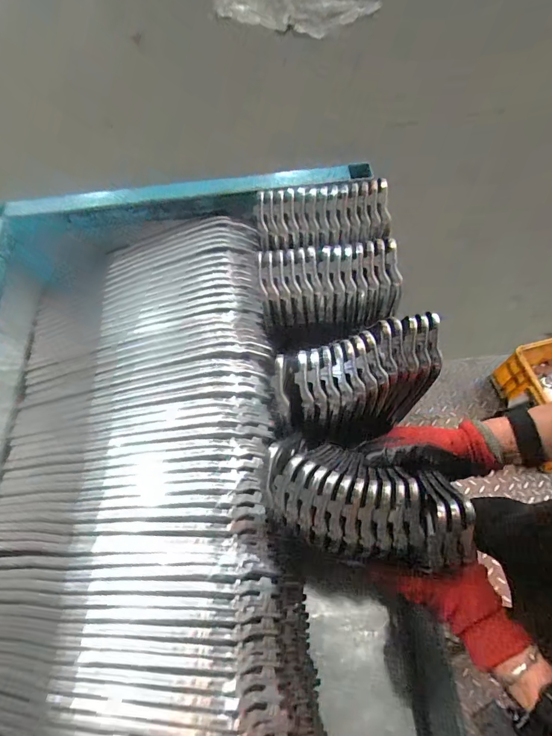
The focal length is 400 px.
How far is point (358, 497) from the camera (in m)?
0.383
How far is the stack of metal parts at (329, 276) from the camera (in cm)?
55.4
